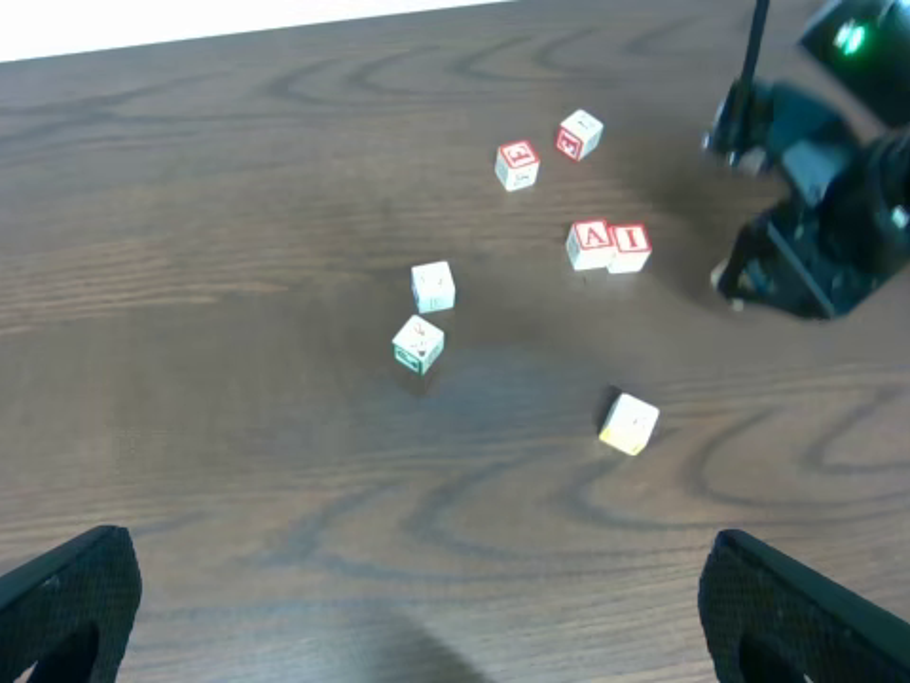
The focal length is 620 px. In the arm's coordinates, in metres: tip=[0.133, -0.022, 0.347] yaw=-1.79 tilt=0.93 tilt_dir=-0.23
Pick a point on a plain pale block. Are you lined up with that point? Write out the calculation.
Plain pale block: at (630, 420)
Where the gripper would land, going straight down: (405, 637)
Error right in the picture ≈ 0.163 m
Error up in the picture ≈ 0.145 m
Picture right, in the arm's axes = (cos(yaw), sin(yaw)) = (cos(-1.79), sin(-1.79)) = (-0.217, -0.976)
Picture up, in the arm's axes = (-sin(yaw), cos(yaw)) = (0.976, -0.217)
Move = error right * picture right + error up * picture up = 0.163 * (-0.217, -0.976) + 0.145 * (0.976, -0.217) = (0.106, -0.191) m
Target = tip + move = (0.133, -0.022) + (0.106, -0.191) = (0.239, -0.213) m
Length of the move = sqrt(0.106^2 + (-0.191)^2) = 0.218 m
Lined up (within 0.02 m)? 0.218 >= 0.02, so no
